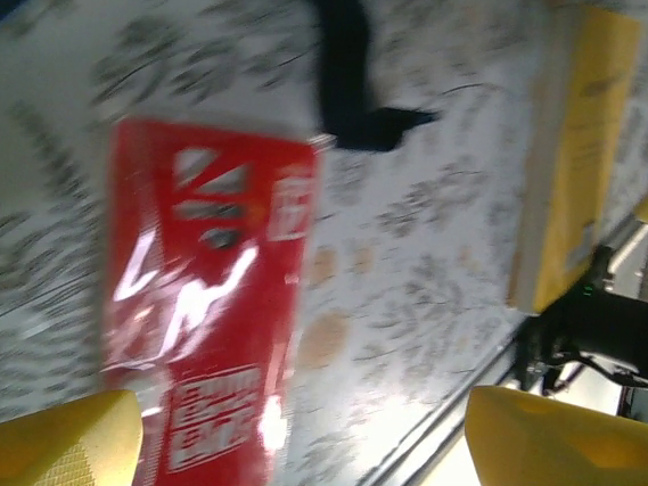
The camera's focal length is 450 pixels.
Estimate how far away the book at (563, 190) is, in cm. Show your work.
Actual span ≈ 21.0 cm
Edge pixels: (539, 312), (600, 9)
Apparent span = √((600 − 539)² + (312 − 9)²) = 309 px
Distance = focal length × actual span ÷ apparent span = 450 × 21.0 ÷ 309 = 30.6 cm
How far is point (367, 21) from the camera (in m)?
0.174
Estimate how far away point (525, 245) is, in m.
0.320
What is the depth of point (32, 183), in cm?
11.3
